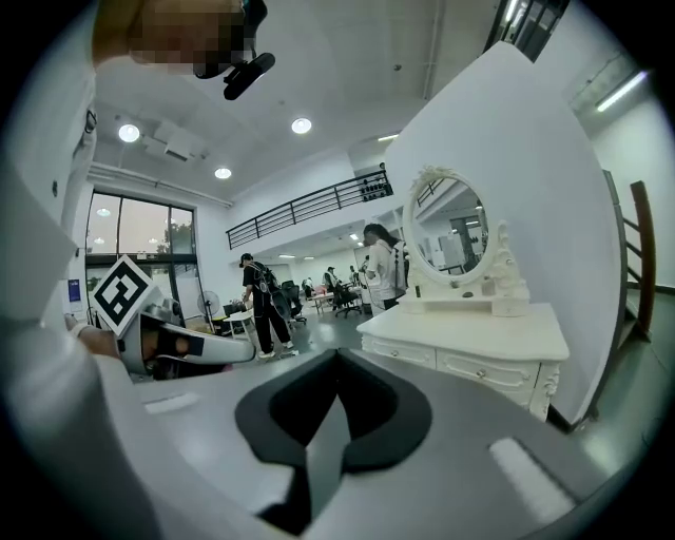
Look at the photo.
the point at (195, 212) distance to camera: 4.21 m
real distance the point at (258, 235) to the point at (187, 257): 2.43 m
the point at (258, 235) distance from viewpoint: 4.97 m
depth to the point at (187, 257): 3.86 m
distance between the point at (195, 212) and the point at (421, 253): 6.50 m
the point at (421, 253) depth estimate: 0.95 m
